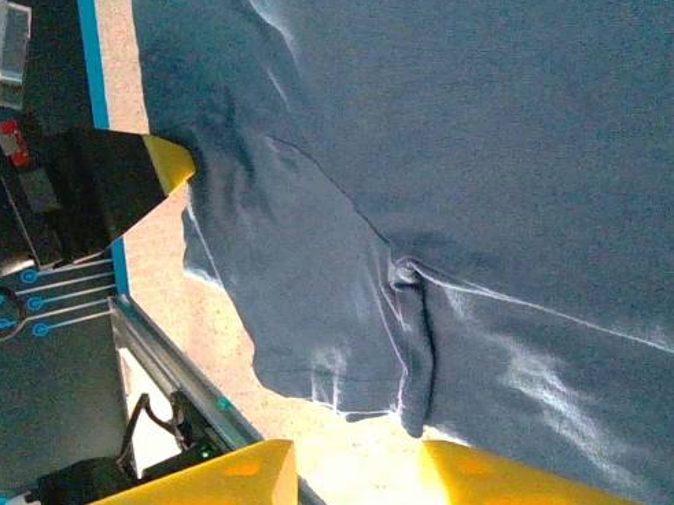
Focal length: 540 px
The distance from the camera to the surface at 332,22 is 9.7 inches.
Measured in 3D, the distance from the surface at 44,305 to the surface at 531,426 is 24.9 inches.
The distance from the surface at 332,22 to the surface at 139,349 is 20.0 inches.
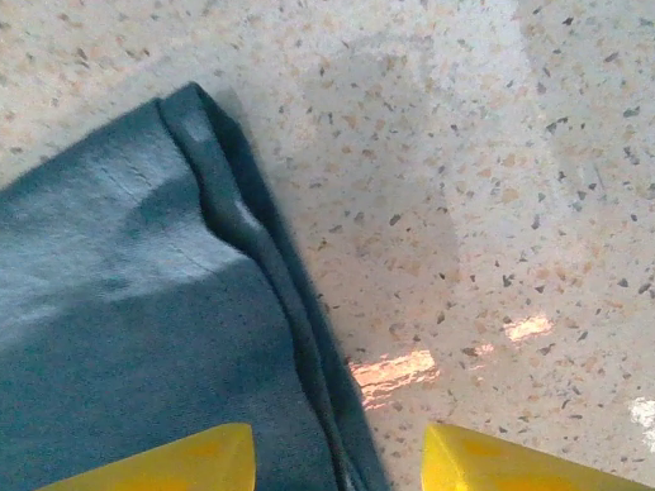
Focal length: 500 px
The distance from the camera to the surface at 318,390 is 5.3 inches.
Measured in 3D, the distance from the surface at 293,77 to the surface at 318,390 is 3.2 inches.
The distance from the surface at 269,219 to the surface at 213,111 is 1.2 inches.
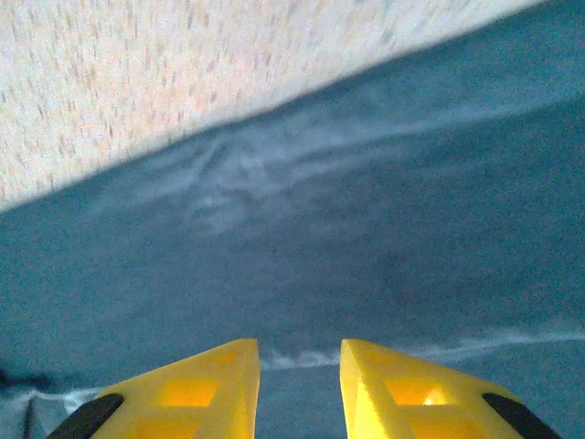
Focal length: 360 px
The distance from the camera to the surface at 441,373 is 2.8 inches.
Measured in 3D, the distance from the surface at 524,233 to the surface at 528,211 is 0.3 inches.
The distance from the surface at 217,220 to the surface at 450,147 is 4.4 inches.
